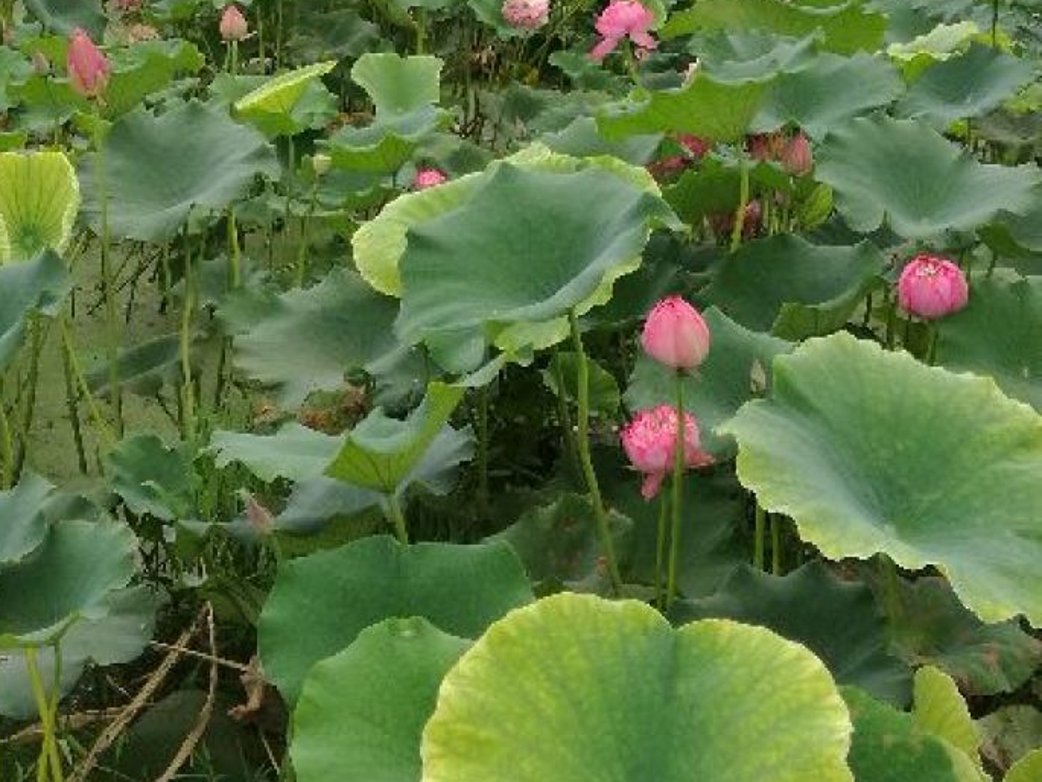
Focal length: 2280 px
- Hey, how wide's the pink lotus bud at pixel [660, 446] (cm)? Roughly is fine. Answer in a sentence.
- The breadth of the pink lotus bud at pixel [660, 446] is about 14 cm.
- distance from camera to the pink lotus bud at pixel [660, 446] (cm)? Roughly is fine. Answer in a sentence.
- From the lens, the pink lotus bud at pixel [660, 446] is about 336 cm away.
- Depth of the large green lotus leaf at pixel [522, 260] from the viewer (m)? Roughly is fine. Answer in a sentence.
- The large green lotus leaf at pixel [522, 260] has a depth from the camera of 3.54 m.
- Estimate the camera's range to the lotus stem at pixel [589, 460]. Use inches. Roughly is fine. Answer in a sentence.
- The depth of the lotus stem at pixel [589, 460] is 133 in.
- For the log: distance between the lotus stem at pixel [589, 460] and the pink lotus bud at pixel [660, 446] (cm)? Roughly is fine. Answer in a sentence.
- The Euclidean distance from the lotus stem at pixel [589, 460] to the pink lotus bud at pixel [660, 446] measures 11 cm.
